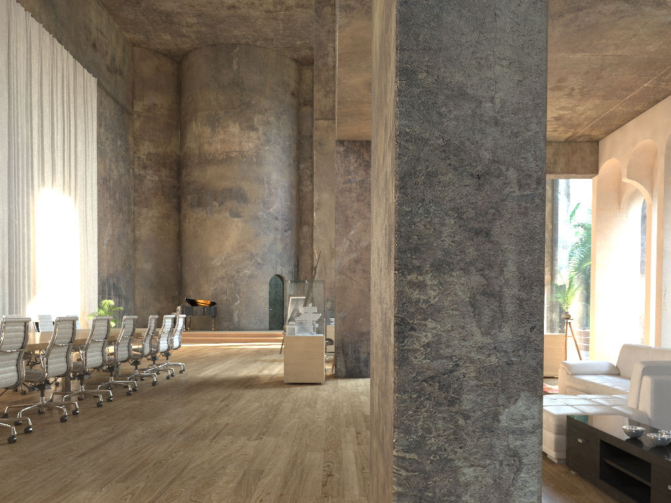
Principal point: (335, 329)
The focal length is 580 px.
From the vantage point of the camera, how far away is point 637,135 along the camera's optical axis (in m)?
8.12

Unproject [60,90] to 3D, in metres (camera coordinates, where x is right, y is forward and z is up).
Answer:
(-7.81, 16.36, 6.78)

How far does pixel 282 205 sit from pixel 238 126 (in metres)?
3.47

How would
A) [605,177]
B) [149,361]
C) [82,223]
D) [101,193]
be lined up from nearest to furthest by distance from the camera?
[605,177], [149,361], [82,223], [101,193]

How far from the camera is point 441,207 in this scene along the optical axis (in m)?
1.70

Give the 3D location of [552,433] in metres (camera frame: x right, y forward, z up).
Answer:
(1.55, 4.12, -0.74)

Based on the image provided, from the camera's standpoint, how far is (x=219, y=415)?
5959 millimetres

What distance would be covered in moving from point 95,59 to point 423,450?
70.5ft

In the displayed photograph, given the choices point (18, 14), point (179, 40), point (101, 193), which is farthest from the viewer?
point (179, 40)

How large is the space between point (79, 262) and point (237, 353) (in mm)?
6329

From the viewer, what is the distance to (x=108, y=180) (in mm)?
20280

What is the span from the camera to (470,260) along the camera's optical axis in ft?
5.58

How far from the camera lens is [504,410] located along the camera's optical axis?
1.71 metres

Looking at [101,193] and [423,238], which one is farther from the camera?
[101,193]

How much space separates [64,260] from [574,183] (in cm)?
3454

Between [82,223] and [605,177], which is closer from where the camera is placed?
[605,177]

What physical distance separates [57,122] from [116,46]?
6595 millimetres

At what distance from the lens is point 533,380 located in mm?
1710

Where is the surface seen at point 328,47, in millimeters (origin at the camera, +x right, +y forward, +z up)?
(-194, 16221, 7943)

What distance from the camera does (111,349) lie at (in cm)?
1641

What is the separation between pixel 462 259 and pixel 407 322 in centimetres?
25

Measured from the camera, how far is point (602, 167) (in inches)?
363

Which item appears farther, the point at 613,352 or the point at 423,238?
the point at 613,352
